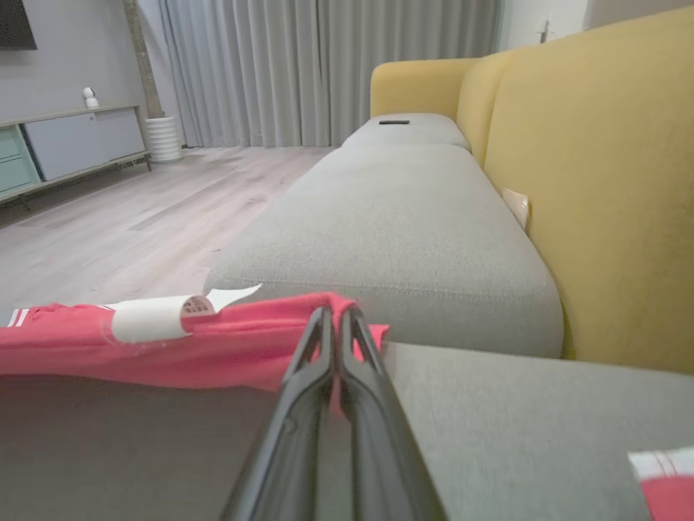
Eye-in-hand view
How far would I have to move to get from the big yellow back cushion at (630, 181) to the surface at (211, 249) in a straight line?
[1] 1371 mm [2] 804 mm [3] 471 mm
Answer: 1
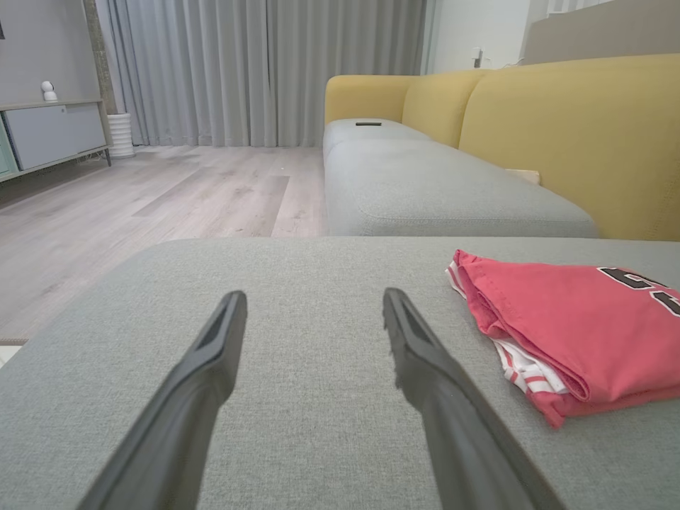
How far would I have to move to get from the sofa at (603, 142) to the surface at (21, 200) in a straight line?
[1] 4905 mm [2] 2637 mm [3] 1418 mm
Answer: 2
